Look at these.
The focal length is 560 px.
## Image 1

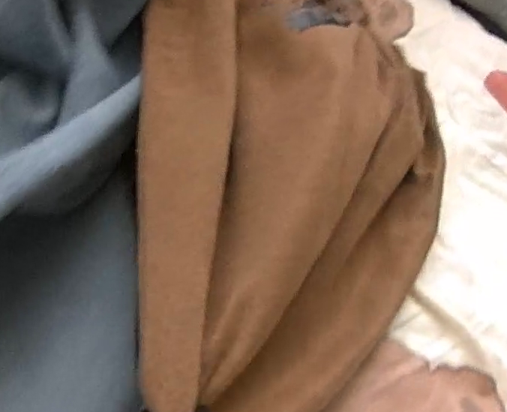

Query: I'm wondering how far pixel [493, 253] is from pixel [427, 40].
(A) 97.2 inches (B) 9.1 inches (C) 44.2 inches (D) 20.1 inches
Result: B
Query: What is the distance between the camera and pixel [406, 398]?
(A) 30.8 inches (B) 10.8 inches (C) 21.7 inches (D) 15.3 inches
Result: B
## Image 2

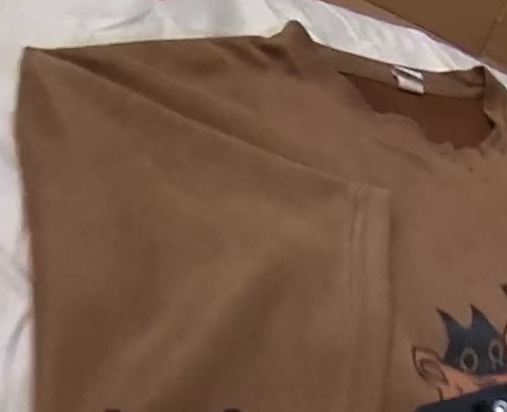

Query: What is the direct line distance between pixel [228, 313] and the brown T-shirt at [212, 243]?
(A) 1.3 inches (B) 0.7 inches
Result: A
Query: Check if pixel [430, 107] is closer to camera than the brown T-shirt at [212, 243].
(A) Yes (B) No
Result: B
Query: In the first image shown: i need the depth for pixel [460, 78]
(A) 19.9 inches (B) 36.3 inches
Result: A
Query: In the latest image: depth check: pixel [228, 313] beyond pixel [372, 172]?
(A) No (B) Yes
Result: A
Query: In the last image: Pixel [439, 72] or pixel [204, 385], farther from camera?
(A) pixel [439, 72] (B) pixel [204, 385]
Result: A
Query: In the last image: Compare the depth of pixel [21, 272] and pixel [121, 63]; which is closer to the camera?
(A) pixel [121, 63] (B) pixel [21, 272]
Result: B
